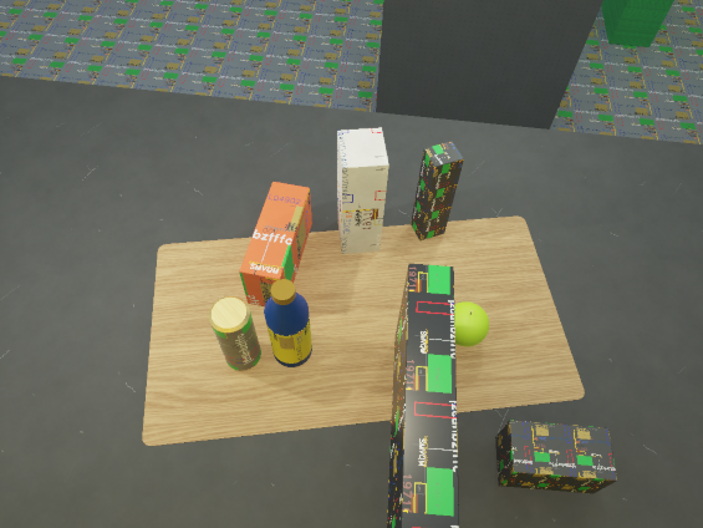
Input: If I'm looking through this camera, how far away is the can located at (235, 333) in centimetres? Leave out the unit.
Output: 72.9
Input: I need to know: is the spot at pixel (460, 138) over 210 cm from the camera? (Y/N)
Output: N
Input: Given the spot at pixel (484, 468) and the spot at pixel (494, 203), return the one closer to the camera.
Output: spot at pixel (484, 468)
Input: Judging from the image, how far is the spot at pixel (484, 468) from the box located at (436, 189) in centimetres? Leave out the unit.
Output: 40.1
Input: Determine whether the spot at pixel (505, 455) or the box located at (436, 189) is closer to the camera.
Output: spot at pixel (505, 455)
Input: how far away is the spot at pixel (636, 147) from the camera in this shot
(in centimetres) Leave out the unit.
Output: 109.6
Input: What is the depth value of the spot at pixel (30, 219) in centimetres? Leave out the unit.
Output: 97.6
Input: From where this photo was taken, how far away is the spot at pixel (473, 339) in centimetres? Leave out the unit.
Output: 82.1
